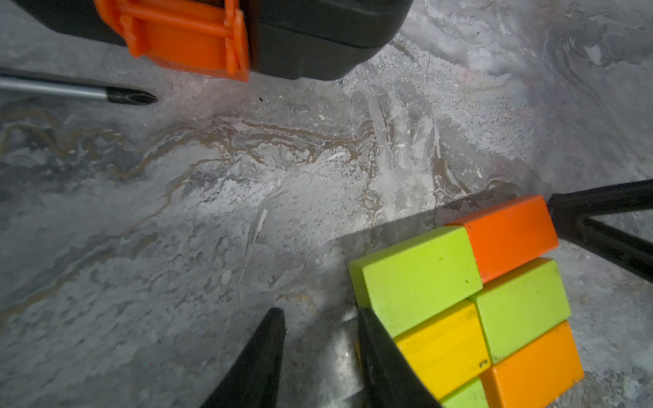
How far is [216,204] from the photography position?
9.4 cm

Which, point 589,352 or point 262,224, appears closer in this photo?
point 262,224

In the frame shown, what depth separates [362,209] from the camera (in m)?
0.111

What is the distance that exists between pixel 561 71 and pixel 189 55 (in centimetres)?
24.3

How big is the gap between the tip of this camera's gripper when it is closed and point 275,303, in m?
0.021

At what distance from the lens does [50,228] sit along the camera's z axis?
79mm

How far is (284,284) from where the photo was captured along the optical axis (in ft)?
0.320

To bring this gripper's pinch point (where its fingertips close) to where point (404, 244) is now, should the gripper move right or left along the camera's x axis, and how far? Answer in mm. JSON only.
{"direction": "right", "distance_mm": 39}

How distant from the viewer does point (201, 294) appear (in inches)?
3.50

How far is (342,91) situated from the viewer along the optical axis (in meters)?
0.117

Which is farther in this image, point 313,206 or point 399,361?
point 313,206

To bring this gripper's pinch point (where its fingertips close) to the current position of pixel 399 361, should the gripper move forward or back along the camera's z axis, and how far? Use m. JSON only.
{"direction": "back", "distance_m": 0.029}

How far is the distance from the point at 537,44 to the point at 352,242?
196 millimetres

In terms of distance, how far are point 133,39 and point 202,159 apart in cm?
4.1

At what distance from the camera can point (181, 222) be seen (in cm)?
9.0

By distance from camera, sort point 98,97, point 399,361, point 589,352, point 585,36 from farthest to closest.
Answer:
point 585,36
point 589,352
point 98,97
point 399,361

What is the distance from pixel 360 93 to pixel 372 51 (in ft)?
0.109

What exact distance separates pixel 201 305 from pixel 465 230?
0.119m

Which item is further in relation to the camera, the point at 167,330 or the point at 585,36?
the point at 585,36

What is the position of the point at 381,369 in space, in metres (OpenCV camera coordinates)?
(0.017, 0.048, 0.066)

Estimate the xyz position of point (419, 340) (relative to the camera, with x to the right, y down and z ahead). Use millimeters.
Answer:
(40, 57, 93)

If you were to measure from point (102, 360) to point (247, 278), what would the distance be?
52 mm

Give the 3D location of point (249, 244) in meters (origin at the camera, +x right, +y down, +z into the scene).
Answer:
(-0.030, 0.020, 0.096)

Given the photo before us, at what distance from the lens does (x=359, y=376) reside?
0.101 m

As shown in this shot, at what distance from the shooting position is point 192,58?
0.259 feet

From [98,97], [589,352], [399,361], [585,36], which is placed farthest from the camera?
[585,36]

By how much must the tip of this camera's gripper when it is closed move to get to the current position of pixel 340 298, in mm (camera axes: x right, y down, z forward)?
(8, -6, 8)
